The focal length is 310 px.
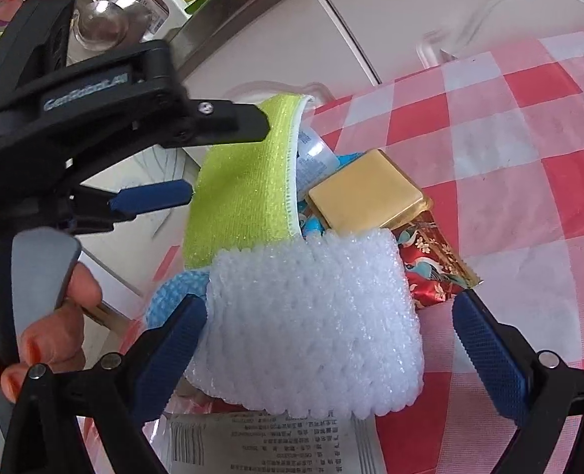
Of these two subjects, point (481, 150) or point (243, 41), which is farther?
point (243, 41)

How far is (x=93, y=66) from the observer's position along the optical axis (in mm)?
65

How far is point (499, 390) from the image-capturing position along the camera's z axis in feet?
0.214

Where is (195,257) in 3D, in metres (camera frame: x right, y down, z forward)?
(-0.060, 0.014, 0.183)

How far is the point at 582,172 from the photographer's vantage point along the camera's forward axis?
10.3 centimetres

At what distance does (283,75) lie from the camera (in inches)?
13.96

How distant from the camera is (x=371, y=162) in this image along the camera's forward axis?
18.7cm

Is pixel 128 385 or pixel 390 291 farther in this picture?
pixel 390 291

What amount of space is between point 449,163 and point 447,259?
7.7 cm

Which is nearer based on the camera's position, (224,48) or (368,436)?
(368,436)

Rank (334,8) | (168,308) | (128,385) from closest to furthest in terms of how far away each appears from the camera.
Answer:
(128,385)
(168,308)
(334,8)

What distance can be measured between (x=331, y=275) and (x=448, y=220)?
8.5cm

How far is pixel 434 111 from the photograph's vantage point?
0.705 feet

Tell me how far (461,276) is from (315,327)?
72mm

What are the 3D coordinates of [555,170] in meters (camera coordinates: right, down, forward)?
(0.140, -0.033, 0.116)

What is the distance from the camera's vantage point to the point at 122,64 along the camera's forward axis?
0.069 meters

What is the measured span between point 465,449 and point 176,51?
489 millimetres

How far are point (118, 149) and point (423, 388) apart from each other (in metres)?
0.155

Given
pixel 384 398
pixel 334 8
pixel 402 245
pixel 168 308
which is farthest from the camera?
pixel 334 8

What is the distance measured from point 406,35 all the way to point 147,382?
34.7cm

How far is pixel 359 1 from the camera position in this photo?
0.240m

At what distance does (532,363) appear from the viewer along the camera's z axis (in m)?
0.059

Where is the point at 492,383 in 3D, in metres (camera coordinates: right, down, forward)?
(0.058, 0.046, 0.070)
